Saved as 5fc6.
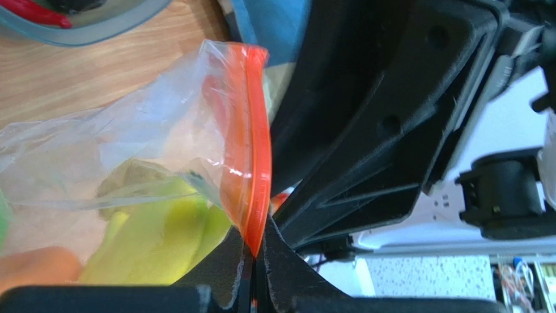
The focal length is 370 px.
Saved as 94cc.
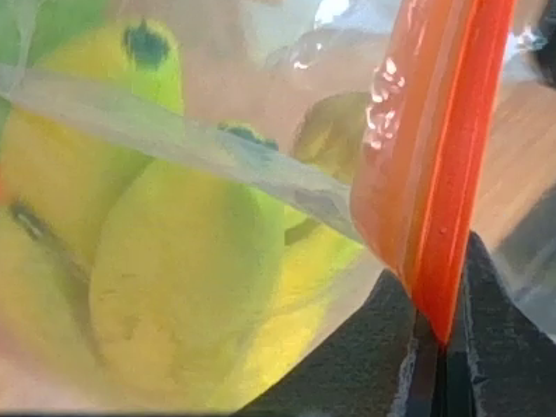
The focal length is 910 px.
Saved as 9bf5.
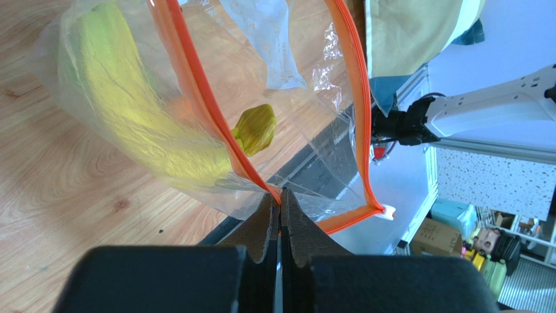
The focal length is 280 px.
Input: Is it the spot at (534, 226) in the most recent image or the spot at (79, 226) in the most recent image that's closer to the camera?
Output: the spot at (79, 226) in the most recent image
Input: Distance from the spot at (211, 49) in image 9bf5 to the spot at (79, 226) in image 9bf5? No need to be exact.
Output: 10 inches
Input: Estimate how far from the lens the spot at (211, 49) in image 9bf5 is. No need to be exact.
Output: 14 inches
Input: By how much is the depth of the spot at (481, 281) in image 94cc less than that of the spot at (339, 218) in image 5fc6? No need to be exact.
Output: 2 inches
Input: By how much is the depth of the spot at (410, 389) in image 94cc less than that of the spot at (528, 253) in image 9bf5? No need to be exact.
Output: 138 inches
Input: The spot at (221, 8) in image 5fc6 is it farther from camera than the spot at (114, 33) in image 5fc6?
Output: yep
